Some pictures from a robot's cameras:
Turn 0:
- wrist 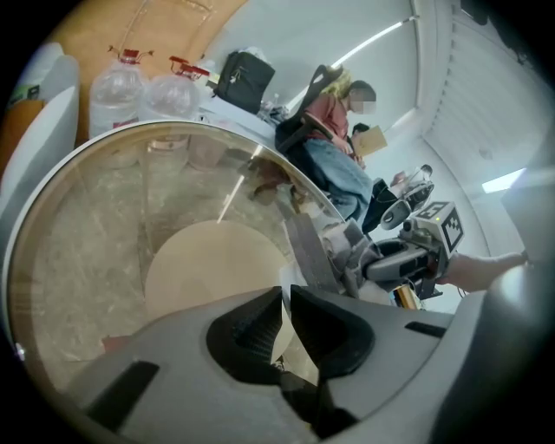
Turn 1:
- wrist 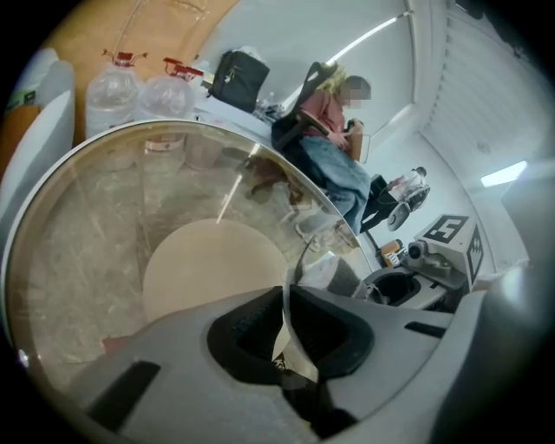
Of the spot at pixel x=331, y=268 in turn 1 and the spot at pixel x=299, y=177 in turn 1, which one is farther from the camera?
the spot at pixel x=299, y=177 in turn 1
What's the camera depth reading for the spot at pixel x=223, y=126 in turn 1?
about 23.2 inches
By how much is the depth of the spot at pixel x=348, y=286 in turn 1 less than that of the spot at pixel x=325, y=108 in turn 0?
24.0 inches
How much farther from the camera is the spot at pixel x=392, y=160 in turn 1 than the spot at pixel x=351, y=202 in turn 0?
58.5 inches
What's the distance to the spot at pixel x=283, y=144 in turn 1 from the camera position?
about 29.9 inches
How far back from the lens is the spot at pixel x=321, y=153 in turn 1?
about 29.2 inches
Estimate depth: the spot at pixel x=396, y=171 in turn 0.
about 93.0 inches
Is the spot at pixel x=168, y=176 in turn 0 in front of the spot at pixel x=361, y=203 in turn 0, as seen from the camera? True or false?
true
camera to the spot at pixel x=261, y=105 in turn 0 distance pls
about 32.4 inches
